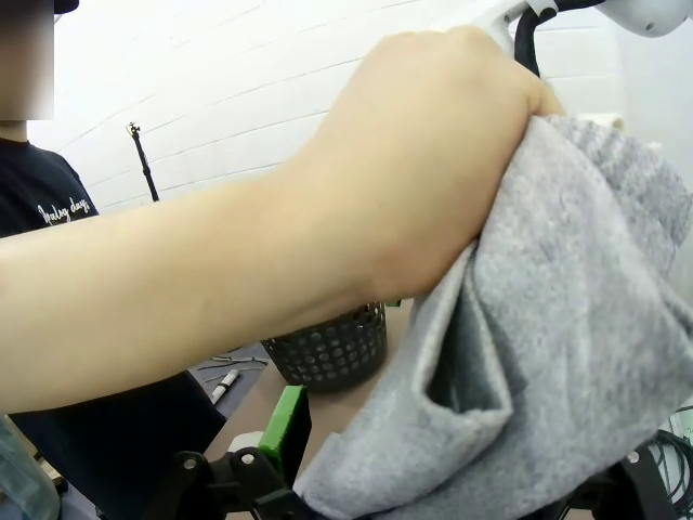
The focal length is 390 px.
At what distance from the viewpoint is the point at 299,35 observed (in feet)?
5.099

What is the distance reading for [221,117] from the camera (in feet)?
6.085

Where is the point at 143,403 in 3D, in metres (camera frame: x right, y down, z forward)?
(-0.297, 0.203, 0.500)

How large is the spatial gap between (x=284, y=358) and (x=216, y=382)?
164.8 centimetres

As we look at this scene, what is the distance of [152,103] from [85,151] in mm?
817

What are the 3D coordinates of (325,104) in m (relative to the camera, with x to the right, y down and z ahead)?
(-0.090, -0.729, 1.675)

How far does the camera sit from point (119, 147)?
216.8cm

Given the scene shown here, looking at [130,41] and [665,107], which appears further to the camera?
[130,41]

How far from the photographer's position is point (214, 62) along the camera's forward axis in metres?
1.717

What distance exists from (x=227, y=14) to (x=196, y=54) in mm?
279

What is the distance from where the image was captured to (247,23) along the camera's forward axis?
1581 millimetres

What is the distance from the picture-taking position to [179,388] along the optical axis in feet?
1.899

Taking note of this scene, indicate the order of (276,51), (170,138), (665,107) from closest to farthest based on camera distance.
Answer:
1. (665,107)
2. (276,51)
3. (170,138)

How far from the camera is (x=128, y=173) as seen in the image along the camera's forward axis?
224.2cm

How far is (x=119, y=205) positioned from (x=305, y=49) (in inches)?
67.24

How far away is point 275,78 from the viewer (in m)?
1.680

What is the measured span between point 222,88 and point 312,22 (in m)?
0.575

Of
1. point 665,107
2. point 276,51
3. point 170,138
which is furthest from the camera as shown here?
point 170,138

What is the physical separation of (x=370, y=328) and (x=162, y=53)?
2026 millimetres

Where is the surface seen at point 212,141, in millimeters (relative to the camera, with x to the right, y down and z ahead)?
(-705, -661, 1935)

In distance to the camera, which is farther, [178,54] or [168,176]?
[168,176]

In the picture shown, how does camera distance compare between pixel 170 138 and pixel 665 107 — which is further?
pixel 170 138

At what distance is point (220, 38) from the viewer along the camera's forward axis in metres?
1.650
